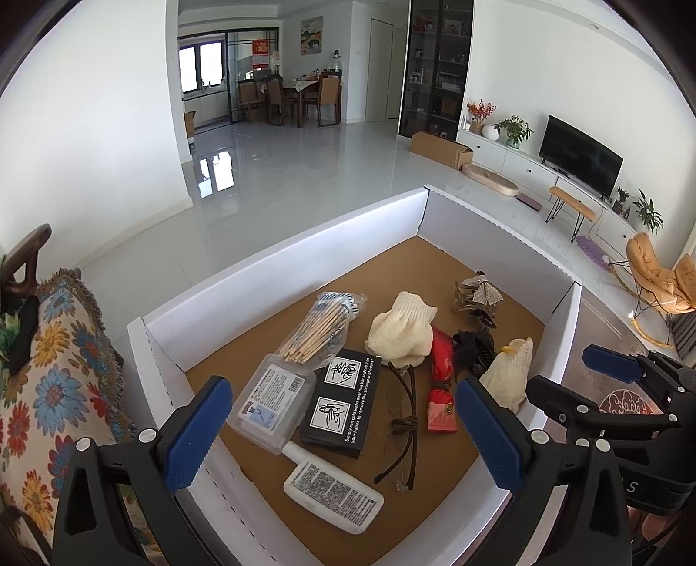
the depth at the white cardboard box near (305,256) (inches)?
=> The depth is 10.9 inches.
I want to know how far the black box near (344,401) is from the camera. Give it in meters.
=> Looks like 0.195 meters.
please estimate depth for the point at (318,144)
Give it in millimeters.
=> The point at (318,144) sits about 2614 millimeters away.
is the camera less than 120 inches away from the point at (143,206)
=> yes
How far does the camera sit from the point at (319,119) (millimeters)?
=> Somewhere near 3203 millimeters.
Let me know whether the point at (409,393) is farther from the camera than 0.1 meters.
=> yes
